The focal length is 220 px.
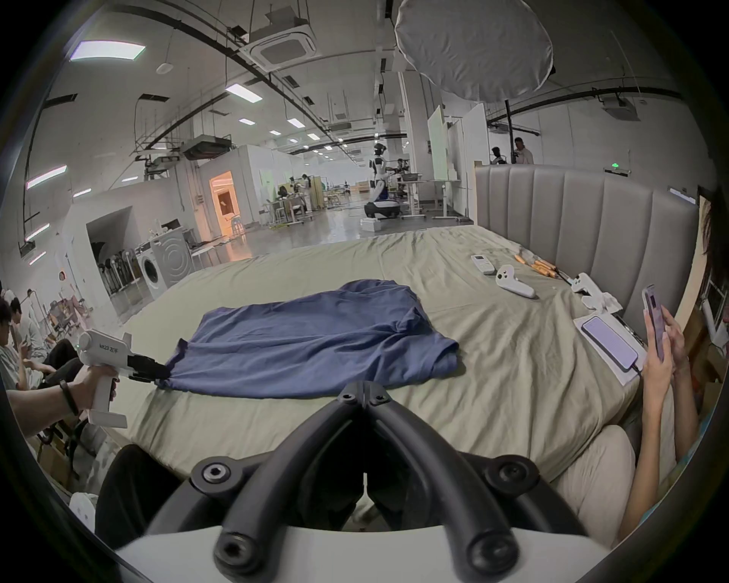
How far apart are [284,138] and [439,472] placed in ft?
28.083

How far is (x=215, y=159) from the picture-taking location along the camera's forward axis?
539.4 cm

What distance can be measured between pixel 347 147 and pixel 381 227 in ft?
15.455

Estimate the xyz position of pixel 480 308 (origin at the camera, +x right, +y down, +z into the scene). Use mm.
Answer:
(273, 40, 461)

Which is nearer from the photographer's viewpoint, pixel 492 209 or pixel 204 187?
pixel 492 209

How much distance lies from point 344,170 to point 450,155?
4.102m

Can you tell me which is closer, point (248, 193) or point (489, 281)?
point (489, 281)

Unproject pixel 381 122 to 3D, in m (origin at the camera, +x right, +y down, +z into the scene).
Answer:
(0.562, -5.728, 5.842)

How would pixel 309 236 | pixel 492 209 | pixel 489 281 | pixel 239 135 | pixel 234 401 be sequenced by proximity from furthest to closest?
pixel 239 135, pixel 309 236, pixel 492 209, pixel 489 281, pixel 234 401

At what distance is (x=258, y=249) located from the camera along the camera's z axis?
3793 millimetres

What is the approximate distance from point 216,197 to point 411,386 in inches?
338.54

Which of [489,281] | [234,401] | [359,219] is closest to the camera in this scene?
[234,401]

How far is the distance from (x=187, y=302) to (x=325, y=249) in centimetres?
71.0

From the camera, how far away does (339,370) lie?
36.5cm

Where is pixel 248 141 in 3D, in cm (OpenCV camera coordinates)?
(-410.0, -533.0, 567.4)

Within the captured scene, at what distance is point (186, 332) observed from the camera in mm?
523

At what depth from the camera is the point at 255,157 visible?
5.751 m

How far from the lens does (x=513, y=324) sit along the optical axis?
391mm

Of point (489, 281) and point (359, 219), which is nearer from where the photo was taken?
point (489, 281)

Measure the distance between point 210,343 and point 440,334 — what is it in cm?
54.6

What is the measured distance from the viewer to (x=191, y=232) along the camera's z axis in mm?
5712

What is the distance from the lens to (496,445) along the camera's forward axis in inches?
7.78

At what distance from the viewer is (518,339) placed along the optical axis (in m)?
0.349
